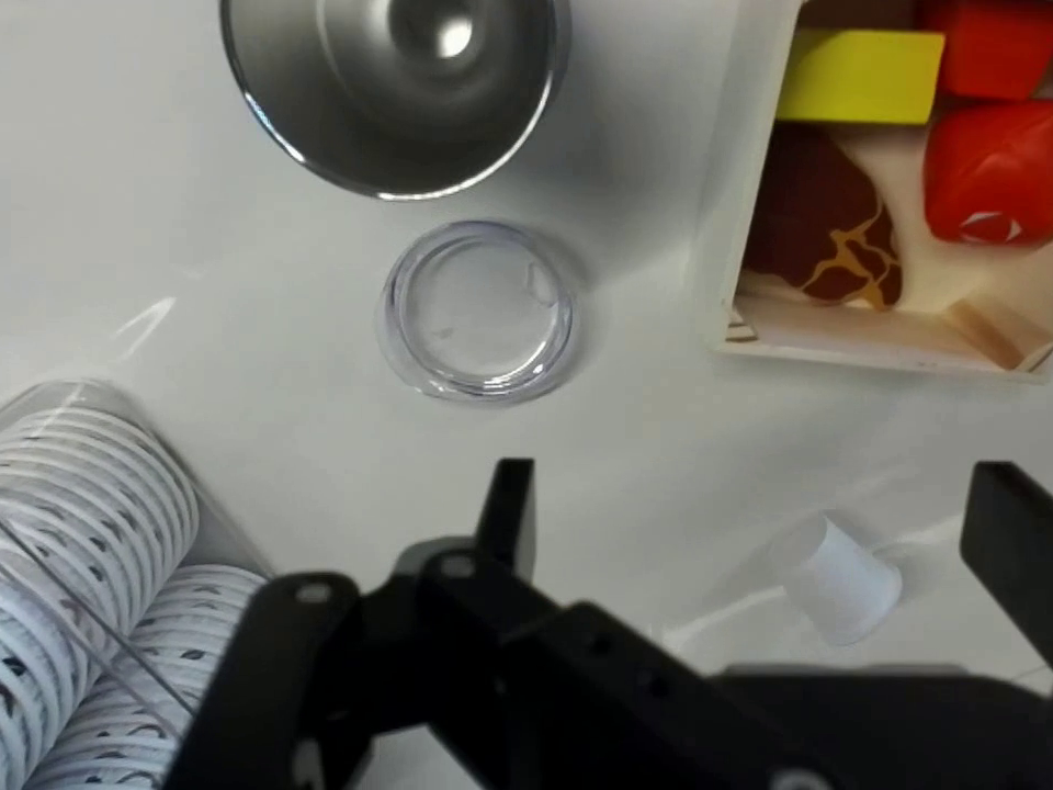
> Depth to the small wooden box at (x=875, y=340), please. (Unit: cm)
31.0 cm.
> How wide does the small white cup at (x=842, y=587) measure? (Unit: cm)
5.9 cm.
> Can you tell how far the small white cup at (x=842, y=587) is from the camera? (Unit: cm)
38.7 cm.
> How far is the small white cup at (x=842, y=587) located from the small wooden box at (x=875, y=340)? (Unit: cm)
13.7 cm.
